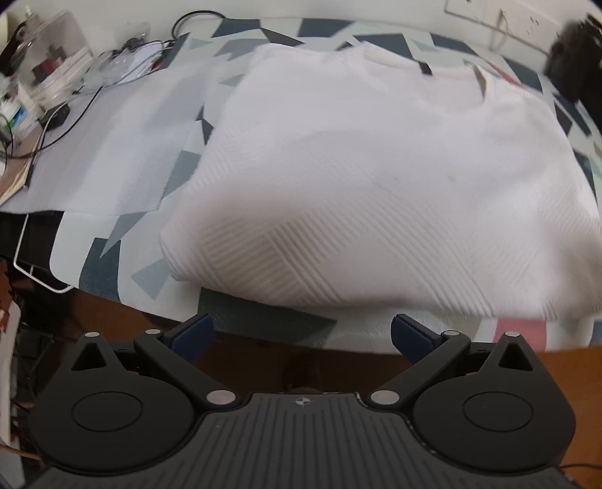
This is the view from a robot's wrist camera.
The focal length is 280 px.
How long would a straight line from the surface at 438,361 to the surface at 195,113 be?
37.4 cm
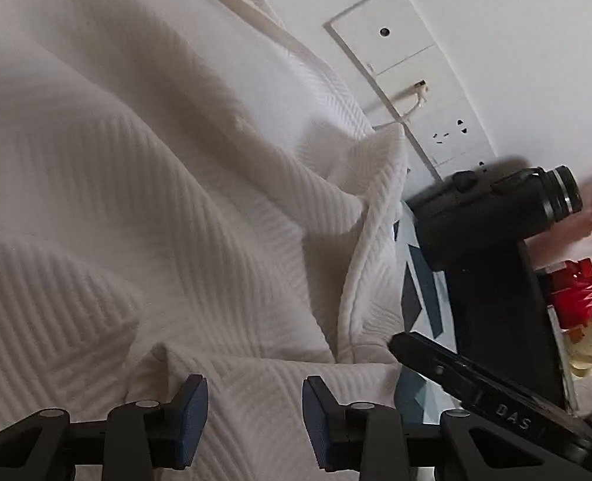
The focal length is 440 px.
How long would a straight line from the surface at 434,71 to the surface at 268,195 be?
32.3 cm
